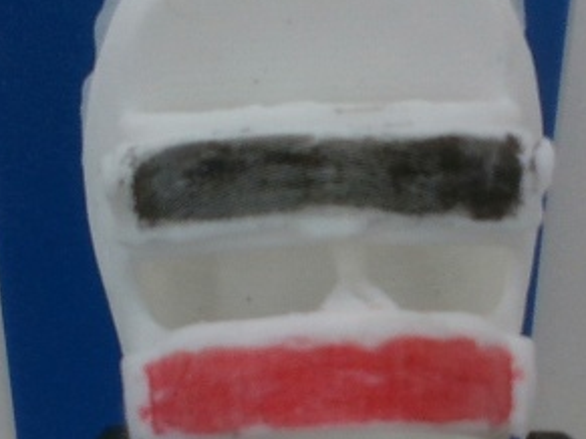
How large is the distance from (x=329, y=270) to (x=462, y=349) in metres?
0.016

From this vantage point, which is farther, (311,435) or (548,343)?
(548,343)

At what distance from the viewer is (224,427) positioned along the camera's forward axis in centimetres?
9.1

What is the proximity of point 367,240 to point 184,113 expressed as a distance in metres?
0.023

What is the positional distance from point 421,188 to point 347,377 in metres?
0.020

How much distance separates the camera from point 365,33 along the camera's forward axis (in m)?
0.096

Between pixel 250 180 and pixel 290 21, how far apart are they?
0.059 ft

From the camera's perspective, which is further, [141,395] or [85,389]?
[85,389]

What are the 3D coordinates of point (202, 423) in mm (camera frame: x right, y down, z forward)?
(-9, 21, 92)

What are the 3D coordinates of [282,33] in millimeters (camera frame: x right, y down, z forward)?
(-1, -19, 96)

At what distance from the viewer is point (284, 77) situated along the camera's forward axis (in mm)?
95

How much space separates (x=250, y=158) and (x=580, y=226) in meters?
0.094

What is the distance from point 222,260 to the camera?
9.4 centimetres

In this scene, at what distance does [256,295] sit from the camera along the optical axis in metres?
0.094

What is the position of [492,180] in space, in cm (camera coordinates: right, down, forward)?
(2.0, -0.4, 9.1)

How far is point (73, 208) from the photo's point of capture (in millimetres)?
155

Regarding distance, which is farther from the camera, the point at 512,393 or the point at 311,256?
the point at 512,393

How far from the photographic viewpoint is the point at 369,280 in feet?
0.304

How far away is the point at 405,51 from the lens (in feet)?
0.315

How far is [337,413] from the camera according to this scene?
8.9 cm
